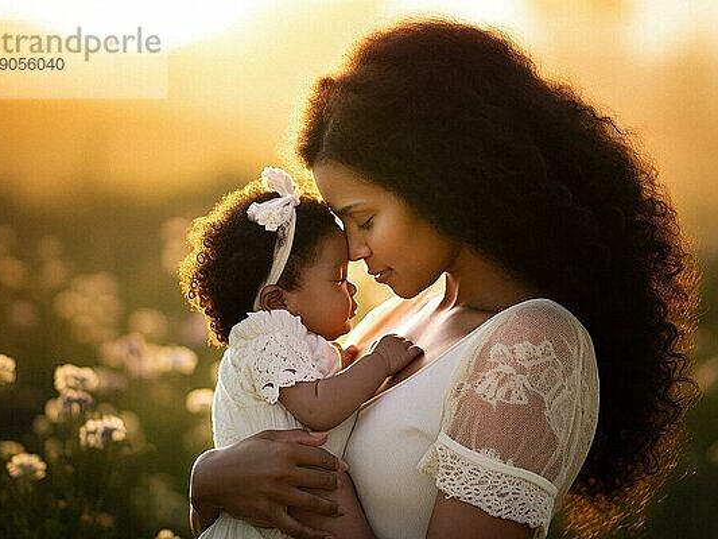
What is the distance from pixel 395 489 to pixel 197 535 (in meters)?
0.44

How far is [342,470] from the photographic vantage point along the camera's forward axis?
178cm

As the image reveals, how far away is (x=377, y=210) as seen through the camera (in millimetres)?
1794

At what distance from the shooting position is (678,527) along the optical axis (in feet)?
9.56

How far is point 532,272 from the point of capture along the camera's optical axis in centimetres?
179

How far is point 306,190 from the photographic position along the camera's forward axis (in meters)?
2.11

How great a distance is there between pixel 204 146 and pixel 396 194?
1.29 m

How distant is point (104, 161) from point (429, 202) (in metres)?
1.43

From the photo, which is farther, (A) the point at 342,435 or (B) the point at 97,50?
(B) the point at 97,50

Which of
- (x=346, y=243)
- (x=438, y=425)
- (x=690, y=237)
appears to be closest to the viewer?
(x=438, y=425)

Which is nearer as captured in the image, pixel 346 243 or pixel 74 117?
pixel 346 243

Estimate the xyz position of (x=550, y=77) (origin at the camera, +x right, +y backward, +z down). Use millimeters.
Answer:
(298, -1986, -299)

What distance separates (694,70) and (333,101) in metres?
1.36

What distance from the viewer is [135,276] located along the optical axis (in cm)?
301

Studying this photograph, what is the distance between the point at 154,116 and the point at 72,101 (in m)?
0.19

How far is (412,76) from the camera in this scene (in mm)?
1758

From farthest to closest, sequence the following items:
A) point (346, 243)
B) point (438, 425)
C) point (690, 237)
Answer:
point (690, 237)
point (346, 243)
point (438, 425)

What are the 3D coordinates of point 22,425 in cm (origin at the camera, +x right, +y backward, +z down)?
(-79, -300, 36)

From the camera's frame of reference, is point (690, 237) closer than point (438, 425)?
No

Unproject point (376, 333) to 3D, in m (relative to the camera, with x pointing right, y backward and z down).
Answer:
(0.03, -2.14, 0.11)

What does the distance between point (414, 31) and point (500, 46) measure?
0.41 ft

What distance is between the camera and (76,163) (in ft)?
9.85

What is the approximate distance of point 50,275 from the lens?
302cm
